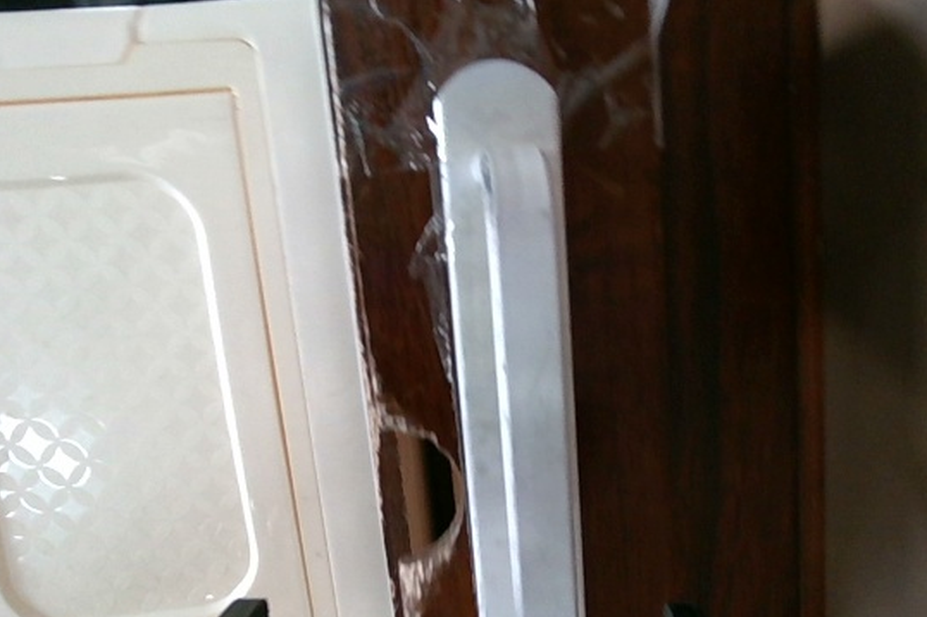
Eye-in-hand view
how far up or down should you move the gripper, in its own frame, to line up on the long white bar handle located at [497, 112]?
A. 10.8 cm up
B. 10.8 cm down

A.

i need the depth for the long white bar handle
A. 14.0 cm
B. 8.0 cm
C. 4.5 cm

A.

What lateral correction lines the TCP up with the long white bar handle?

0.9 cm to the right

